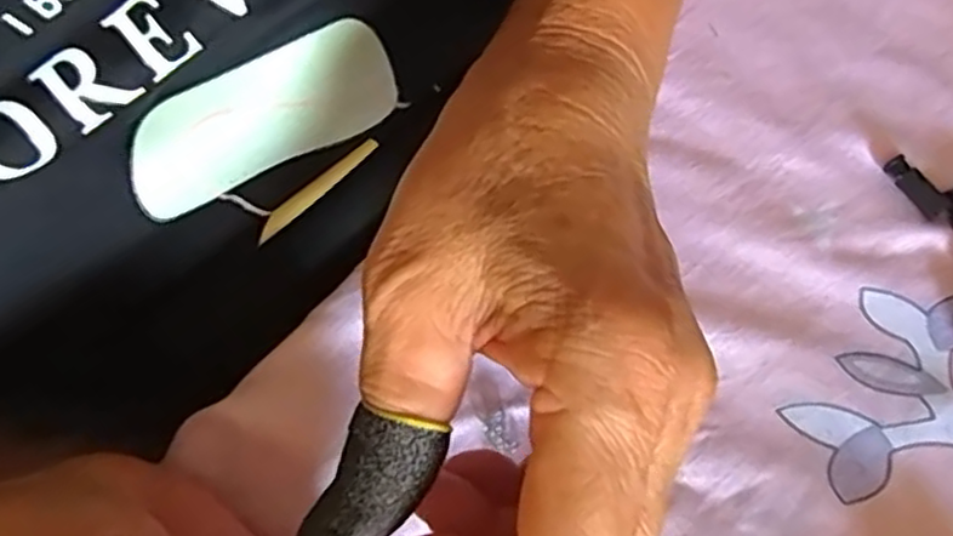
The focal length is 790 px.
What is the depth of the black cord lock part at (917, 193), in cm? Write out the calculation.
Endpoints: (887, 161), (946, 221)
Actual span ≈ 2.9 cm
Span in the image = √((946 - 887)² + (221 - 161)²) = 84 px
Depth = focal length · actual span / span in the image = 790 · 2.9 / 84 = 27.3 cm
